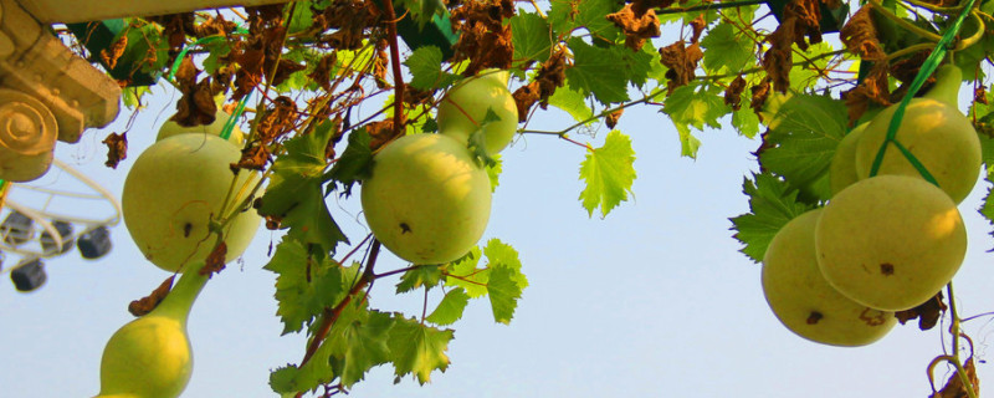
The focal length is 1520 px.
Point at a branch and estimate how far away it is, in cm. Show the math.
Location: (341, 306)
Edge pixels: (297, 397), (379, 241)
Span in pixels = sqrt((379 - 297)^2 + (397 - 241)^2) = 176 px
True span: about 24.4 cm
Depth = focal length * true span / span in pixels = 1520 * 24.4 / 176 = 210.7 cm
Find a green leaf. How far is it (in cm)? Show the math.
Location: (302, 192)
Edge pixels: (295, 137), (310, 243)
Span in pixels = sqrt((310 - 295)^2 + (243 - 137)^2) = 107 px
True span: about 13.5 cm
Depth = focal length * true span / span in pixels = 1520 * 13.5 / 107 = 191.8 cm
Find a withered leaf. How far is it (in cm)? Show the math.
Location: (869, 92)
Edge pixels: (849, 123), (887, 69)
Span in pixels = sqrt((887 - 849)^2 + (123 - 69)^2) = 66 px
True span: about 7.8 cm
Depth = focal length * true span / span in pixels = 1520 * 7.8 / 66 = 179.6 cm
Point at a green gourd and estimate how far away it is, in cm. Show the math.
Location: (928, 138)
Edge pixels: (856, 148), (975, 132)
Span in pixels = sqrt((975 - 856)^2 + (148 - 132)^2) = 120 px
True span: about 12.8 cm
Depth = focal length * true span / span in pixels = 1520 * 12.8 / 120 = 162.1 cm
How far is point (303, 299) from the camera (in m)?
2.06
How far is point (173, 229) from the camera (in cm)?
197.4
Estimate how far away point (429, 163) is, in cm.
177.9
